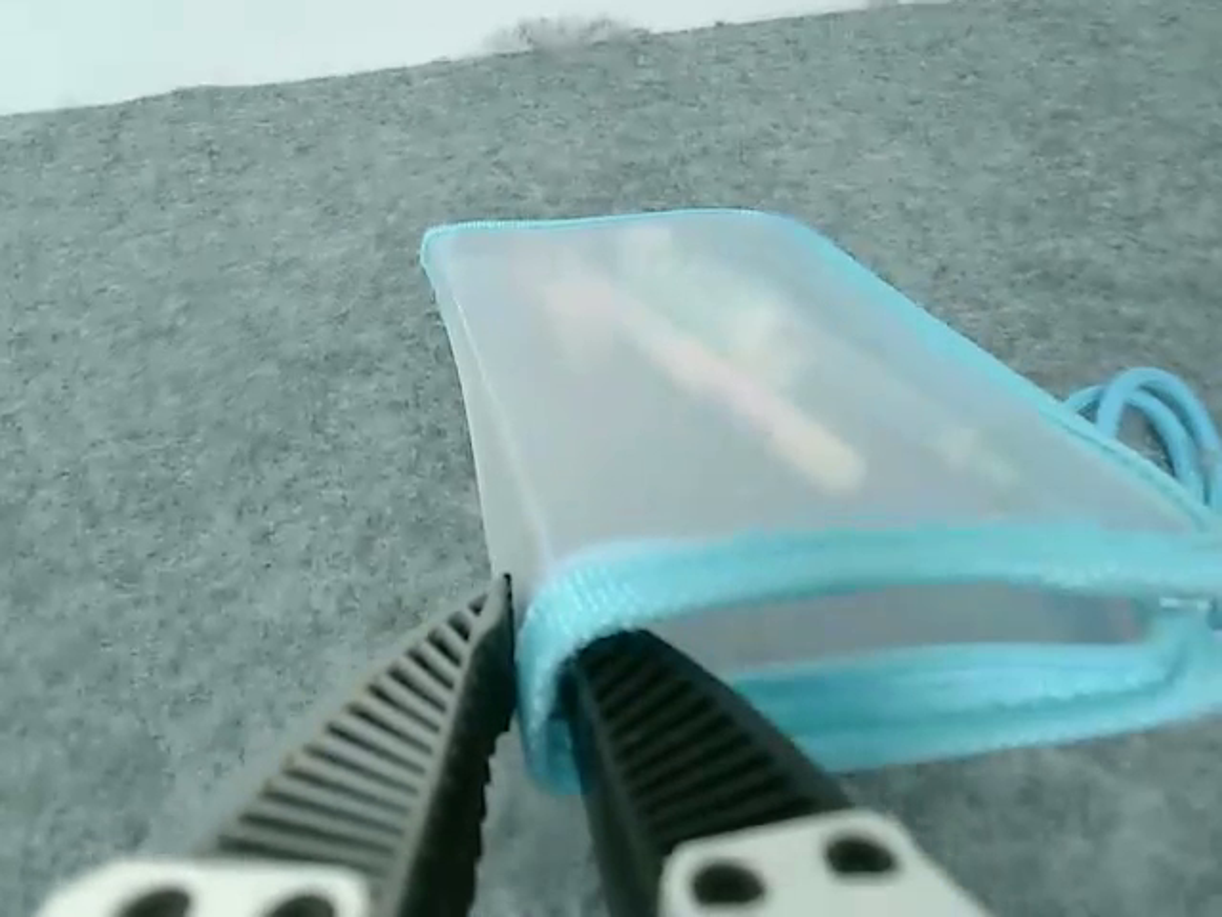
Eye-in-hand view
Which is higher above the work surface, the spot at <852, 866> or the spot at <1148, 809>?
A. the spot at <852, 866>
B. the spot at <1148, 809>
A.

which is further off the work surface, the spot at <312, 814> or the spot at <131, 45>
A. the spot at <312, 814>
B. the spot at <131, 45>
A.

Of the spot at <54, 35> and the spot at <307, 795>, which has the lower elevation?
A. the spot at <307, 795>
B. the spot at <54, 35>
B.

